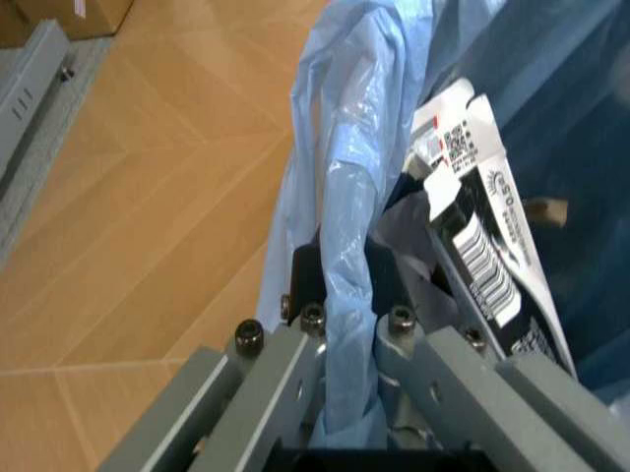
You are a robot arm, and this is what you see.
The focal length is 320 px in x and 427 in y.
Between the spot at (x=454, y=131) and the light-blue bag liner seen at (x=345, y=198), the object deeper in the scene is the spot at (x=454, y=131).
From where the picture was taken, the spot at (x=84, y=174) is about 0.773 m away.
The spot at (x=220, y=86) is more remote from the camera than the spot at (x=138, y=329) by 0.289 m.
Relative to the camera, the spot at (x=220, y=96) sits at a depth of 0.843 m.
